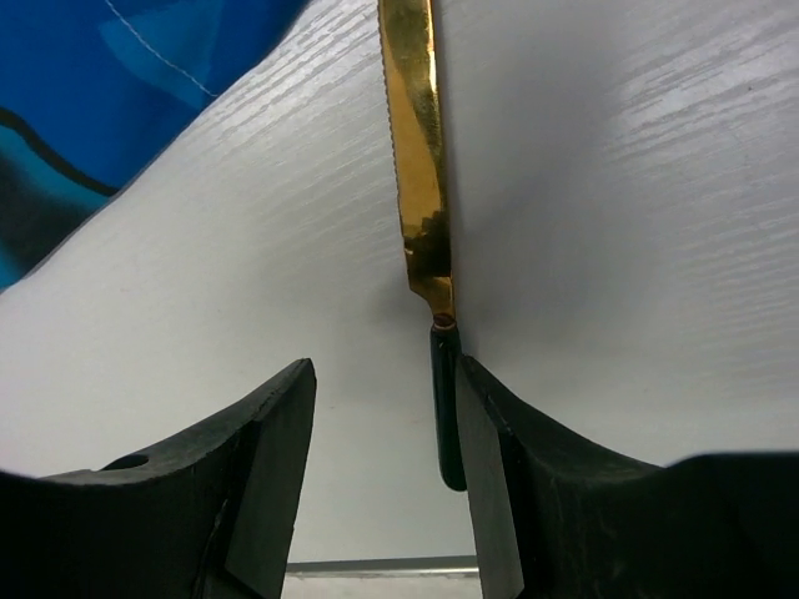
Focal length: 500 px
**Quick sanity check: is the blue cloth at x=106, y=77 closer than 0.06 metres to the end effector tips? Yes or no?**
no

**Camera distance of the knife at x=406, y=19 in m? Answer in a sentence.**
I'd estimate 0.115 metres.

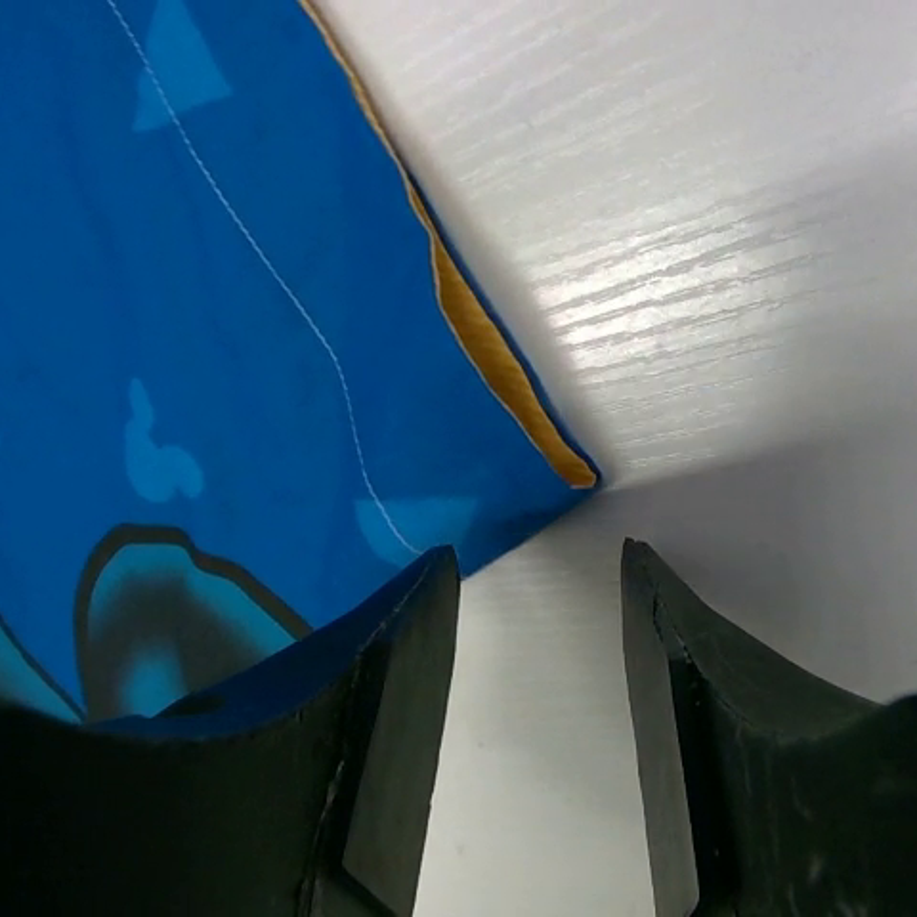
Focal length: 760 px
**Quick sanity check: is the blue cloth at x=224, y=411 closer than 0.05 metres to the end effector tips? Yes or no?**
no

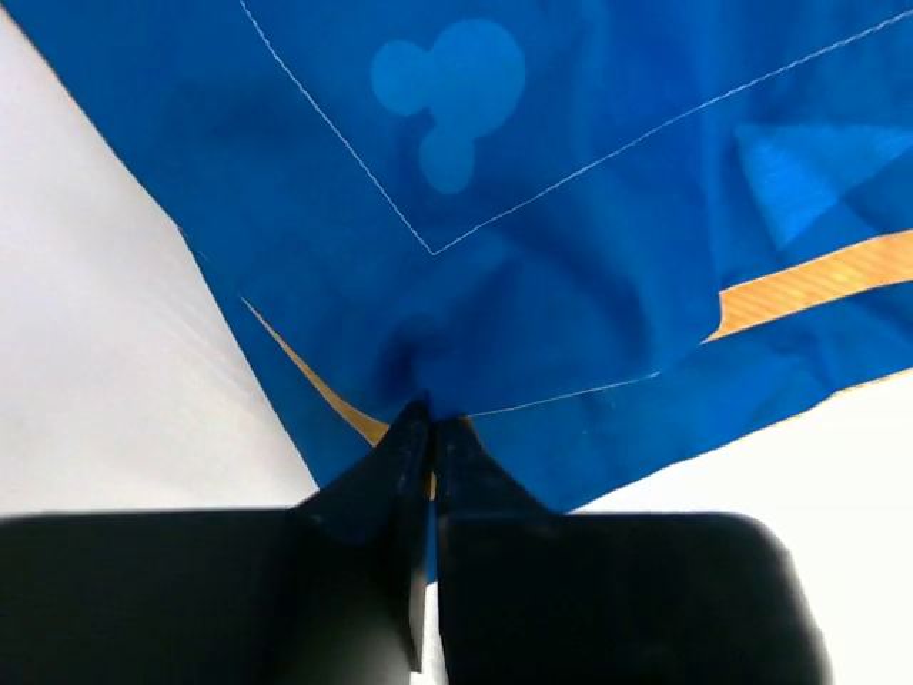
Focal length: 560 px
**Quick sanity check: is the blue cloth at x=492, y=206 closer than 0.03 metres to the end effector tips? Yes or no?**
no

